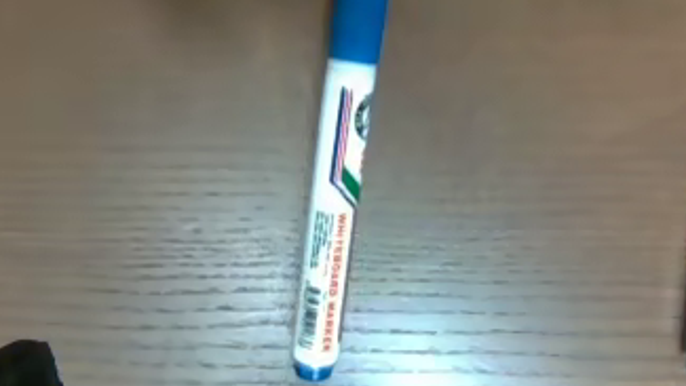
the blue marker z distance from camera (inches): 8.0
